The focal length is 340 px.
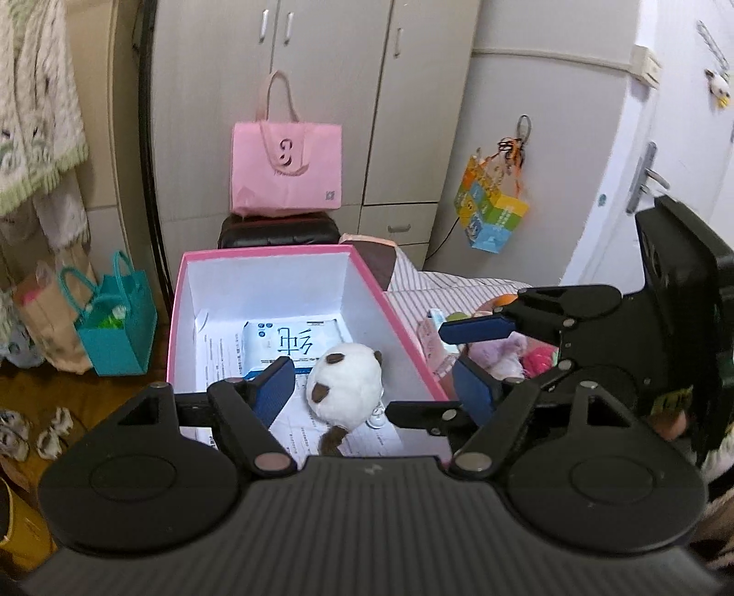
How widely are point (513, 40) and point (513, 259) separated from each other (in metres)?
0.749

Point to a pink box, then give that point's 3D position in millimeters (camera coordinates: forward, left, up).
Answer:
(271,256), at (385, 115, 31)

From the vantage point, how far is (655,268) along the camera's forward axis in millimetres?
130

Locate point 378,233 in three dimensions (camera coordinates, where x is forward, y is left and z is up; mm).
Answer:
(1325, -30, 196)

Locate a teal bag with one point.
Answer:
(117, 321)

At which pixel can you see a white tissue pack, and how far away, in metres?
(285, 342), 0.387 metres

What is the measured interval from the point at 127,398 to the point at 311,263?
1027 millimetres

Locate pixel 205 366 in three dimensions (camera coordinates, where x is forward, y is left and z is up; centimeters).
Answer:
(35.2, 18.9, -9.5)

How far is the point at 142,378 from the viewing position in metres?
1.008

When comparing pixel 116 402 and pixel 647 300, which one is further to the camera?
pixel 116 402

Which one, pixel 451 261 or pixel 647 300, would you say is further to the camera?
pixel 451 261

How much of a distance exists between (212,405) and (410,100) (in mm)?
1177

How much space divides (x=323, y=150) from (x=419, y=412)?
0.890m

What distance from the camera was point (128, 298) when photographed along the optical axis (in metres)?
0.799

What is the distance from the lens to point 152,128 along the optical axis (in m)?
0.755

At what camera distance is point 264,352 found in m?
0.367

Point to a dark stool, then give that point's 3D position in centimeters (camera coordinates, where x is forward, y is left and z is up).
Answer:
(280, 231), at (92.7, 25.3, 14.5)

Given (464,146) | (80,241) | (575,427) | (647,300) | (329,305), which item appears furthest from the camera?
(464,146)

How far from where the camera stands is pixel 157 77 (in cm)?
67.7

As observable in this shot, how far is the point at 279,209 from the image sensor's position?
0.923 metres

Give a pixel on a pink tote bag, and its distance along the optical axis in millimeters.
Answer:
(287, 169), 900 millimeters

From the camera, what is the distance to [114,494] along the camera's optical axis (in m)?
0.040
